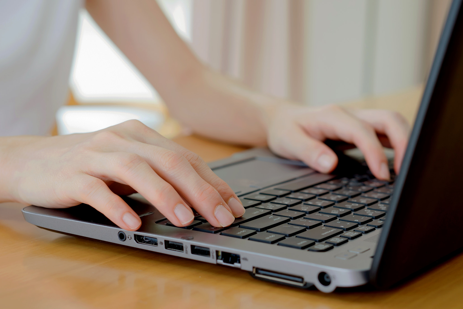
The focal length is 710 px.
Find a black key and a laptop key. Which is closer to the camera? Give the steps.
Black key: at (305, 182), depth: about 60.1 cm
Laptop key: at (265, 223), depth: about 45.8 cm
Comparison: 45.8 < 60.1
Answer: laptop key
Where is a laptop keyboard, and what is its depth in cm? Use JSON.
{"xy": [308, 214], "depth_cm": 48.5}
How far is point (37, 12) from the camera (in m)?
0.83
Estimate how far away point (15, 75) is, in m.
0.82
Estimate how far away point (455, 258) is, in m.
0.45
